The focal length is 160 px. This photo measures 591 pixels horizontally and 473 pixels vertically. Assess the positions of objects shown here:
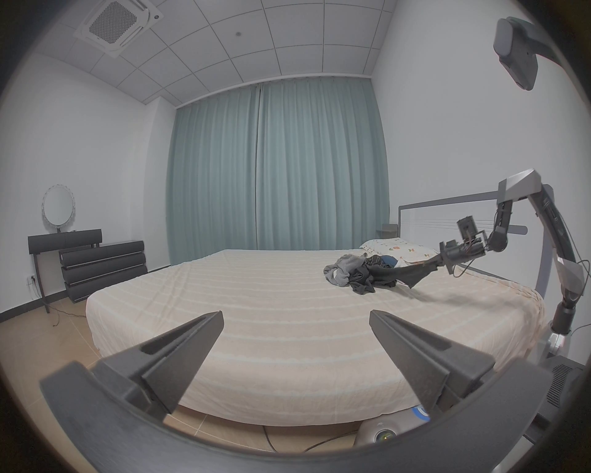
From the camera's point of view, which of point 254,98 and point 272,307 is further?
point 254,98

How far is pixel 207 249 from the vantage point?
2.114 metres

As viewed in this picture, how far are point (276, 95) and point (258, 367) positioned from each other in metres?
2.797

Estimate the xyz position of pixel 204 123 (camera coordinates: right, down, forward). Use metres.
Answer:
(-1.423, -1.780, 1.979)

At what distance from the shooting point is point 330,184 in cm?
186.3

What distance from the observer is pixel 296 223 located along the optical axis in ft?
6.362

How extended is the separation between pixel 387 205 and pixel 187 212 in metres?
2.825

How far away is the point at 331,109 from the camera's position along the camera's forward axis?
1.779 metres

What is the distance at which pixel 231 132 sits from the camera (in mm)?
1939

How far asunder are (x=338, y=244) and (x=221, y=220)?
5.172 feet

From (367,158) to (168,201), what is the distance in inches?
120.35

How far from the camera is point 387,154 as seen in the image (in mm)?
1746

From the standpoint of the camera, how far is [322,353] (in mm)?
314

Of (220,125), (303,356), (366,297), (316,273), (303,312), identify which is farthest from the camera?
(220,125)

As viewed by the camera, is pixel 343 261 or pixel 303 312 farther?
pixel 343 261

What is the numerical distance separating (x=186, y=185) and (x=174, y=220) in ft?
1.953

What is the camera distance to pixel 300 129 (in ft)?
6.047

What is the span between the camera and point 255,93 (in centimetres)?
185.9

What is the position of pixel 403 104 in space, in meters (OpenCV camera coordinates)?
(1.114, -1.347, 1.138)

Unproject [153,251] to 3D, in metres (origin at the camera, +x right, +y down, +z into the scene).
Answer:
(-2.201, 0.237, 1.957)

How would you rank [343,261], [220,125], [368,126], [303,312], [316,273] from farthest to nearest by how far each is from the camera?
[220,125] > [368,126] > [316,273] > [343,261] > [303,312]

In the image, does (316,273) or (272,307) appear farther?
(316,273)

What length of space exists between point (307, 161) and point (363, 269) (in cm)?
159.9
